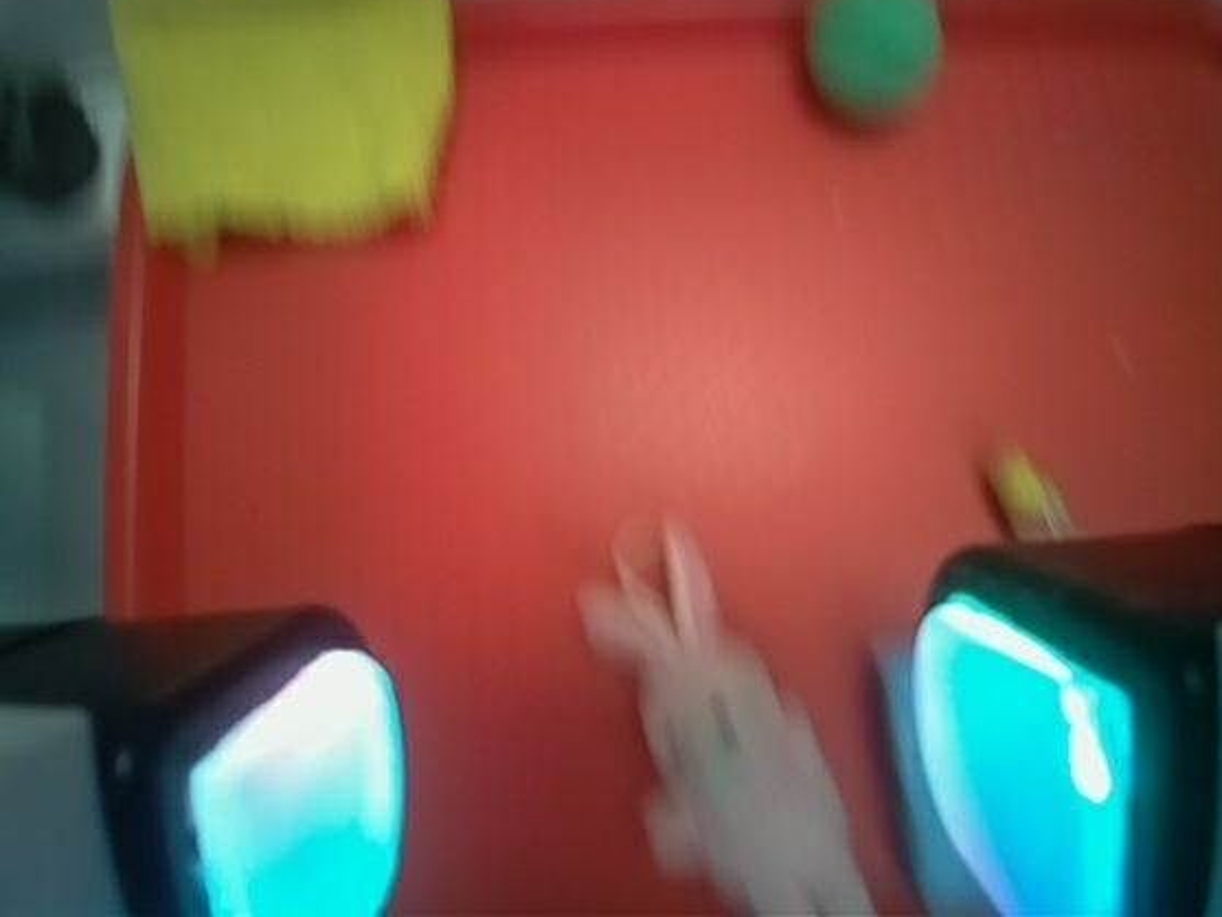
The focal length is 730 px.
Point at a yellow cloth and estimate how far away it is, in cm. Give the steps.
Location: (279, 82)
Endpoints: (128, 117), (453, 65)
Apparent span = √((453 − 128)² + (117 − 65)²) = 329 px
Real span ≈ 10.2 cm
Distance from the camera = focal length × real span ÷ apparent span = 730 × 10.2 ÷ 329 = 22.6 cm
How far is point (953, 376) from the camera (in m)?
0.226
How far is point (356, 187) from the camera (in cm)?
22.4
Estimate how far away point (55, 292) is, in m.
0.235
